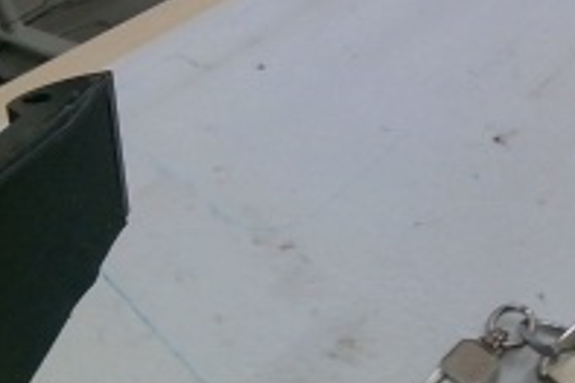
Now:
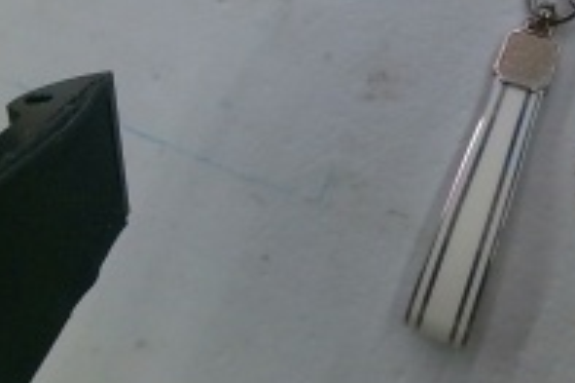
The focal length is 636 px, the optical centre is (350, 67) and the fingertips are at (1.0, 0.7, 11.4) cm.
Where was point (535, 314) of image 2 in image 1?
out of view
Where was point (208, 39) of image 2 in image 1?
[232, 266]
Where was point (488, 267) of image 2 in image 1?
out of view
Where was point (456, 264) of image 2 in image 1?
out of view
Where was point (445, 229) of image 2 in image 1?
out of view
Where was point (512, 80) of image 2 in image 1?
[451, 375]
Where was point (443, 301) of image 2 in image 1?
out of view
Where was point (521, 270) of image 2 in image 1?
out of view
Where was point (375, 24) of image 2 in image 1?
[361, 301]
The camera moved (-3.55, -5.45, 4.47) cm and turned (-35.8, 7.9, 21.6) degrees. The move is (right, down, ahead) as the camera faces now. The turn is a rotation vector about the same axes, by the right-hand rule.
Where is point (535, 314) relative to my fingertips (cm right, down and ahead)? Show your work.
Match in image 1: out of view, so can't triangulate
Depth by eye ≈ 17.7 cm
Right of the camera = (x - centre x) · depth / focal length = (535 - 350) · 17.7 / 636 = 5.1 cm
Down from the camera = (y - centre y) · depth / focal length = (314 - 67) · 17.7 / 636 = 6.9 cm
From the fingertips = (right, down, depth) - fingertips = (5.1, 6.9, 17.7) - (1.0, 0.7, 11.4) = (4.1, 6.2, 6.3) cm
Between the fingers? no
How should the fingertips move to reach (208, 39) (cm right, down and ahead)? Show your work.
Match in image 1: (232, 266)
Lens distortion: small
With the camera's turn undone = (232, 266) rotated by (35.8, -7.9, -21.6) degrees = (147, -87)
Disparity in y = -87 - 39 = -126 px
Pixels from centre = -87 - 67 = -154 px
Depth = (focal length · move down - pixels from centre · move ahead) / disparity = (636 · (-5.45) - (-154) · 4.47) / (-126) = (-3466.2 - (-688.38)) / (-126) = -2777.82 / (-126) = 22.0 cm
Right of the camera = (x - centre x) · depth / focal length = (208 - 350) · 22.0 / 636 = -4.9 cm
Down from the camera = (y - centre y) · depth / focal length = (39 - 67) · 22.0 / 636 = -1.0 cm
From the fingertips = (right, down, depth) - fingertips = (-4.9, -1.0, 22.0) - (1.0, 0.7, 11.4) = (-5.9, -1.7, 10.6) cm
Between the fingers? no
